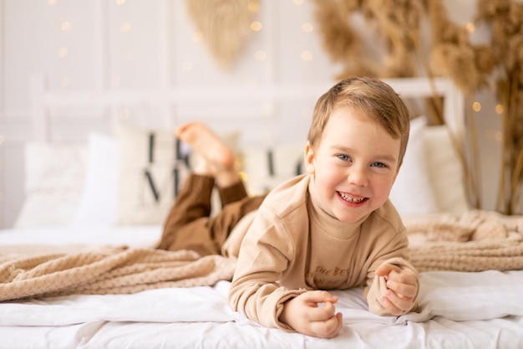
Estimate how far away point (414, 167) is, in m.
2.04
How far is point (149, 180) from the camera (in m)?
2.15
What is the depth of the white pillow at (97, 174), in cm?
220.9
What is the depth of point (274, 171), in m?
2.19
